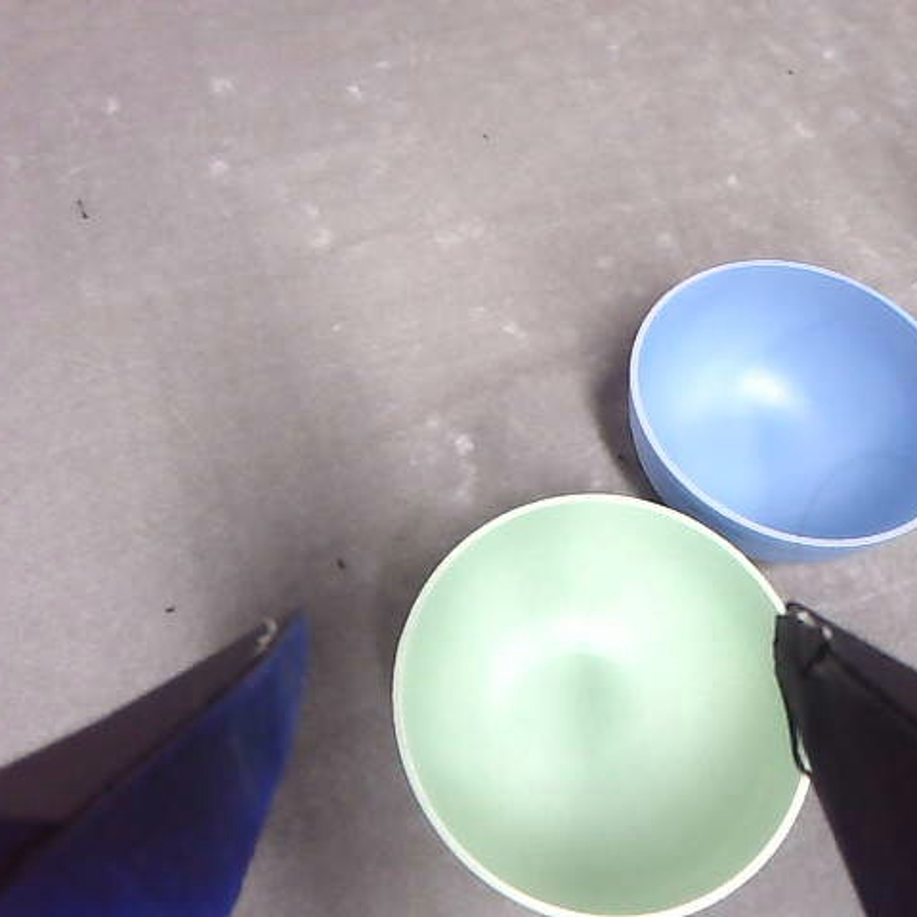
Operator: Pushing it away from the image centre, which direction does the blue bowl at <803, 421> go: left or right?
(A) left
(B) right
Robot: B
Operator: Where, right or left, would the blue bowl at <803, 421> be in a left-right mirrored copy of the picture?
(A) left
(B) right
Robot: A
